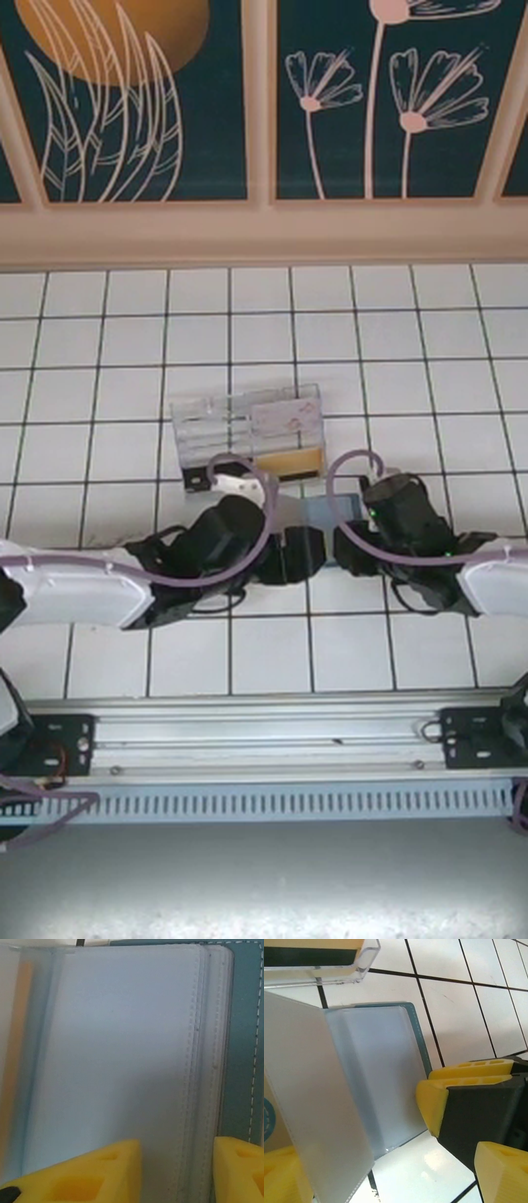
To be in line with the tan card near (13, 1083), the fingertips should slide 6cm to the left.
